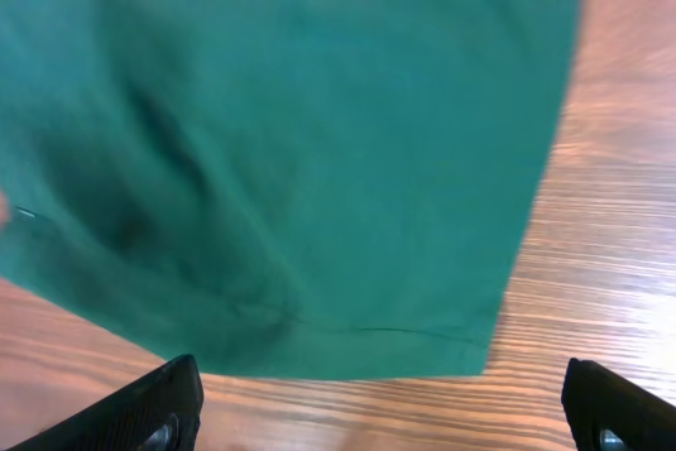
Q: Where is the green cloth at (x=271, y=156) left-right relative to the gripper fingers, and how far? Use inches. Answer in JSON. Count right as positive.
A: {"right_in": -3.6}
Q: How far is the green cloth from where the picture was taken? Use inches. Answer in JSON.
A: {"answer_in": 11.9}
